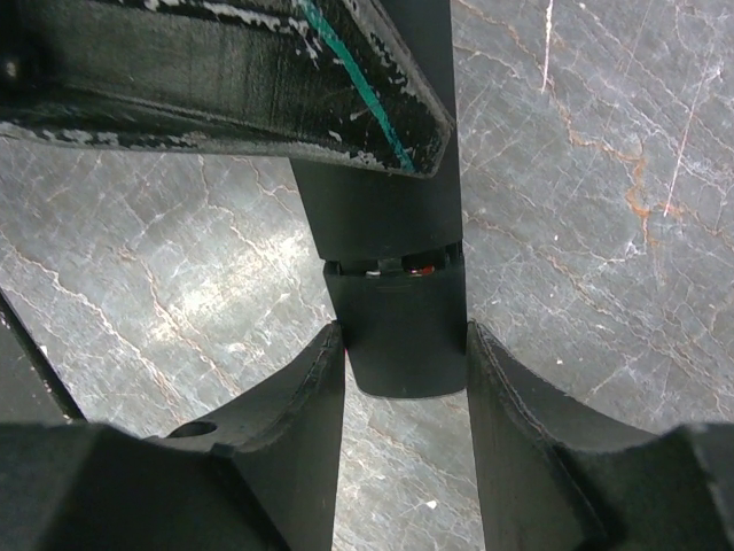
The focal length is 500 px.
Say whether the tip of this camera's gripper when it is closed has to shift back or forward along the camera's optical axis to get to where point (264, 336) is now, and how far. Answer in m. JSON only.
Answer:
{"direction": "forward", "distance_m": 0.110}

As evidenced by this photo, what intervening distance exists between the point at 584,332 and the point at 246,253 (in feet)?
0.58

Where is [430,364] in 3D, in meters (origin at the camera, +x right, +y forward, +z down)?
(0.020, 0.149, 0.027)

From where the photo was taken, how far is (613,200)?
243mm

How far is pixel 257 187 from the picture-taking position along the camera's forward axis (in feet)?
0.86

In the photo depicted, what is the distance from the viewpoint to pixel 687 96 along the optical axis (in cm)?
24.1

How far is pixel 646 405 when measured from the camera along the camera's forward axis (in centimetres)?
23.9

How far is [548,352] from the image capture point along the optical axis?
244mm

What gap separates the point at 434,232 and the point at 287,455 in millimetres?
68

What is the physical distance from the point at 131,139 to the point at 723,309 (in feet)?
0.89

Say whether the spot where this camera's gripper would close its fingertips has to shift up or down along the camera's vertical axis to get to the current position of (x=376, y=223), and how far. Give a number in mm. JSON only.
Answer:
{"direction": "up", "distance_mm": 30}

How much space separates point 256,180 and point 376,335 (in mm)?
149

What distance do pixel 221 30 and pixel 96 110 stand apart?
25mm

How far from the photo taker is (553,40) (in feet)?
0.81

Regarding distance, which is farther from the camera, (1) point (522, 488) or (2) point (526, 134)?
(2) point (526, 134)

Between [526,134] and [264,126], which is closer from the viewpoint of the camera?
[264,126]

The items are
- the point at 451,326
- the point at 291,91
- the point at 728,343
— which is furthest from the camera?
the point at 728,343

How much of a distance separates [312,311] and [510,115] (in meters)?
0.14

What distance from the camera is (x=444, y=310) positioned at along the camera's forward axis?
137 millimetres

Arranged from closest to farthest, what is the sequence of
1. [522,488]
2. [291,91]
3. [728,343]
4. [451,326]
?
[522,488] < [291,91] < [451,326] < [728,343]

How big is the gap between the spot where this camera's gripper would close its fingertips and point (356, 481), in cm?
13.6

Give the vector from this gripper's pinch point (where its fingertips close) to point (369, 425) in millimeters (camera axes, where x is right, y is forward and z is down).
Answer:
(-10, 103, 58)

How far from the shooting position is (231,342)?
10.26 inches

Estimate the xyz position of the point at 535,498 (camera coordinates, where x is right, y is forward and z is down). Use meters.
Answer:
(0.022, 0.061, 0.029)

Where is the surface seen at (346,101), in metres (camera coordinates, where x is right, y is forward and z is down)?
(-0.003, 0.093, -0.032)

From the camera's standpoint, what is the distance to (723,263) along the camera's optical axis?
0.776 feet
